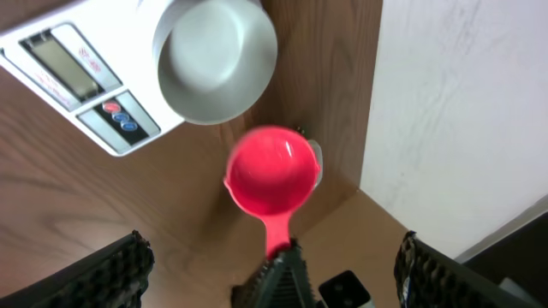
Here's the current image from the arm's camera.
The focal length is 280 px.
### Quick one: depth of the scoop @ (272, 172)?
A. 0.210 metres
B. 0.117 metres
A. 0.210 metres

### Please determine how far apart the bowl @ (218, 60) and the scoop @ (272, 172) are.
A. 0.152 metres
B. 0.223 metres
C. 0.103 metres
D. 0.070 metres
A. 0.152 metres

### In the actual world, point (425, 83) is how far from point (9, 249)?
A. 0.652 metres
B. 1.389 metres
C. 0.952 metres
A. 0.652 metres

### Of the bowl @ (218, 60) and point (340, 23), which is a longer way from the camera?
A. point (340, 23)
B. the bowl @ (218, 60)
A. point (340, 23)

